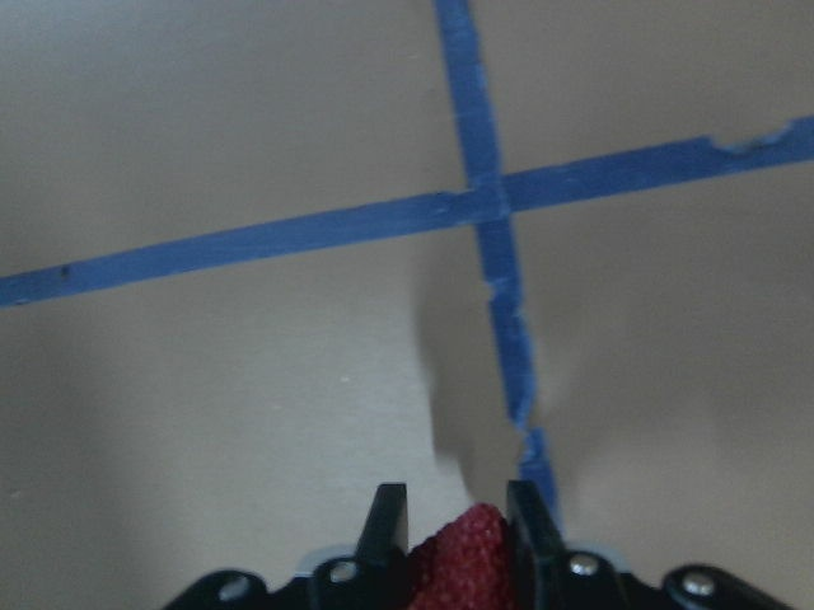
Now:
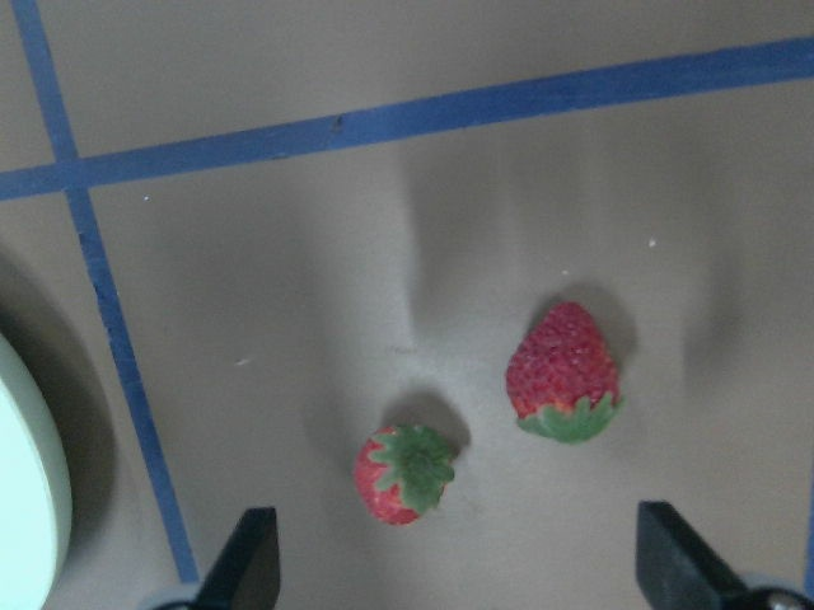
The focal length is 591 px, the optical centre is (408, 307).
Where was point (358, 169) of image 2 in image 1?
[85, 314]
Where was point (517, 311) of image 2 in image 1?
[237, 445]
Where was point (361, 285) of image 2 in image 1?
[102, 420]
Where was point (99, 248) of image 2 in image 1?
out of view
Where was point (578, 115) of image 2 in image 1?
[258, 264]
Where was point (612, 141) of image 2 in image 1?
[291, 288]
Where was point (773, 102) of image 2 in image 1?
[418, 252]
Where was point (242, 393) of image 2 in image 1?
[13, 523]
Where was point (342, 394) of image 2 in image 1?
[99, 525]
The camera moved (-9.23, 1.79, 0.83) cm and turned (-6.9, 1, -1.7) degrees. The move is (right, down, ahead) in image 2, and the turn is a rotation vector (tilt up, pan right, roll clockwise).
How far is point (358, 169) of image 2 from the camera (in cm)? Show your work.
In image 1: (85, 314)
Lens distortion: small
With the camera's turn undone = (85, 314) rotated by (6.9, -1, 1.7) degrees = (70, 232)
Disparity in x = 70 - 358 = -288 px
Pixels from centre = 70 - 408 = -338 px
Depth = (focal length * move right - pixels from centre * move ahead) / disparity = (591 * (-9.23) - (-338) * 0.83) / (-288) = (-5454.93 - (-280.54)) / (-288) = -5174.39 / (-288) = 18.0 cm
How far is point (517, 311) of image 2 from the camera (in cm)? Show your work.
In image 1: (237, 445)
Lens distortion: small
With the camera's turn undone = (237, 445) rotated by (6.9, -1, 1.7) degrees = (226, 367)
Disparity in x = 226 - 517 = -291 px
Pixels from centre = 226 - 408 = -182 px
Depth = (focal length * move right - pixels from centre * move ahead) / disparity = (591 * (-9.23) - (-182) * 0.83) / (-291) = (-5454.93 - (-151.06)) / (-291) = -5303.87 / (-291) = 18.2 cm
